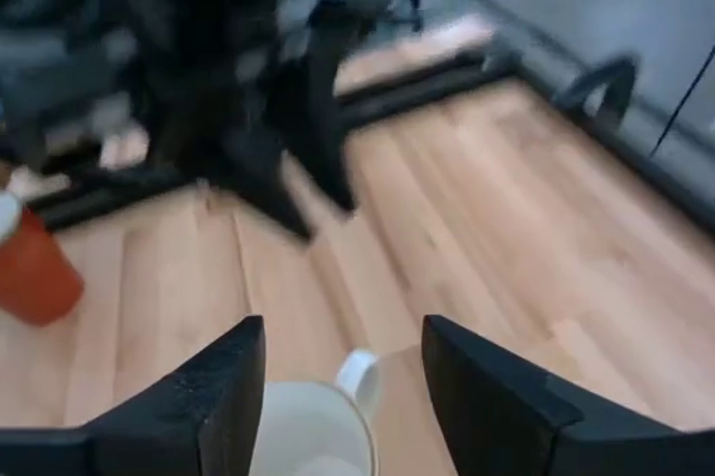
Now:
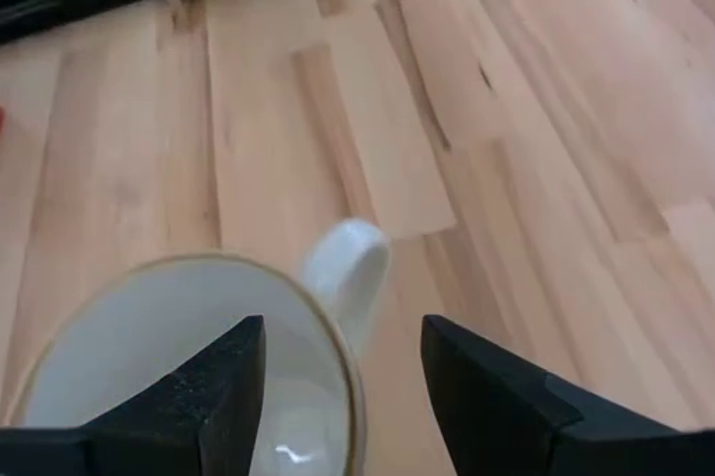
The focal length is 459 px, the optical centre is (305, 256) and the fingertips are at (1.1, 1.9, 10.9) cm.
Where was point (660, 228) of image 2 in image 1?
[550, 335]
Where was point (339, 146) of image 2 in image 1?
[338, 295]
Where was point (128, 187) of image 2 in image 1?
[189, 332]
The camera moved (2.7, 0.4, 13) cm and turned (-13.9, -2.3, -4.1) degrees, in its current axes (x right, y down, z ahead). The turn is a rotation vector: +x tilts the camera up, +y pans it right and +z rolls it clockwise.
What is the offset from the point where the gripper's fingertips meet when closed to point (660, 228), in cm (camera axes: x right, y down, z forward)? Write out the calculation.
Match in image 1: (550, 335)
Lens distortion: small
Without the rotation = (550, 335) rotated by (13.9, 2.3, 4.1) degrees = (567, 241)
Disparity in x = 567 - 660 = -93 px
Pixels from centre = 567 - 305 = 262 px
Depth = (focal length * move right - pixels from centre * move ahead) / disparity = (459 * 2.7 - 262 * 13) / (-93) = (1239.3 - 3406) / (-93) = -2166.7 / (-93) = 23.3 cm
Right of the camera: about 18.3 cm
Down from the camera: about -1.5 cm
Offset = (right, down, depth) - fingertips = (18.3, -1.5, 23.3) - (1.1, 1.9, 10.9) = (17.2, -3.4, 12.4) cm
Between the fingers? no
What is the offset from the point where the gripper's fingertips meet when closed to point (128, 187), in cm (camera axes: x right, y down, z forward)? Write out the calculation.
Match in image 1: (189, 332)
Lens distortion: small
Without the rotation = (189, 332) rotated by (13.9, 2.3, 4.1) degrees = (208, 212)
Disparity in x = 208 - 128 = 80 px
Pixels from centre = 208 - 305 = -97 px
Depth = (focal length * move right - pixels from centre * move ahead) / disparity = (459 * 2.7 - (-97) * 13) / 80 = (1239.3 - (-1261)) / 80 = 2500.3 / 80 = 31.3 cm
Right of the camera = (x - centre x) * depth / focal length = (128 - 305) * 31.3 / 459 = -12.1 cm
Down from the camera = (y - centre y) * depth / focal length = (187 - 256) * 31.3 / 459 = -4.7 cm
Offset = (right, down, depth) - fingertips = (-12.1, -4.7, 31.3) - (1.1, 1.9, 10.9) = (-13.2, -6.6, 20.4) cm
Between the fingers? no
